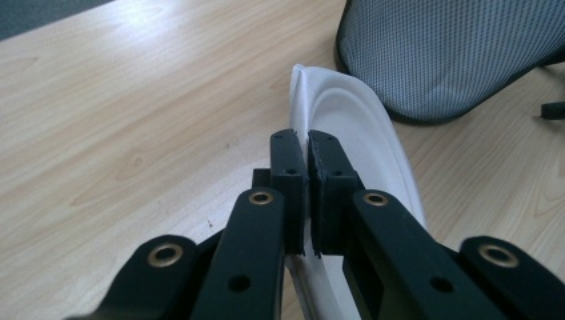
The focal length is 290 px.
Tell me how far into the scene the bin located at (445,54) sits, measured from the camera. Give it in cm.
The camera is 24.9 cm from the bin located at (445,54).
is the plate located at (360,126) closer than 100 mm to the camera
no
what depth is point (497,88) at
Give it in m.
It's about 0.282 m away.
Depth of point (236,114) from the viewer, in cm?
It's about 30.5 cm away.
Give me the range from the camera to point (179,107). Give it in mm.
About 300 mm from the camera.
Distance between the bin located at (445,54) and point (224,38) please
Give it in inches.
Roughly 9.4 in.
